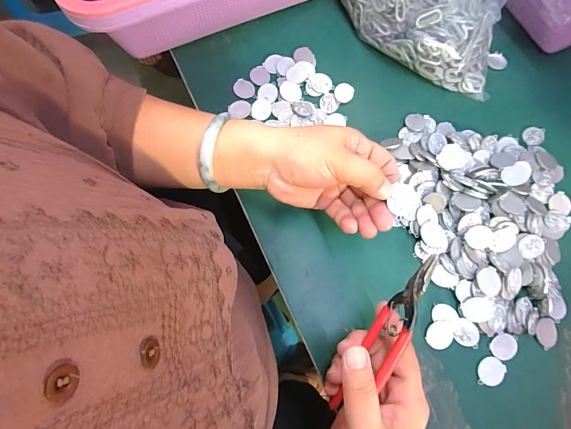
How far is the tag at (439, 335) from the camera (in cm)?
28.4
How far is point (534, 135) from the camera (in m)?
0.341
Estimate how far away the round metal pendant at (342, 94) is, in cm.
35.4
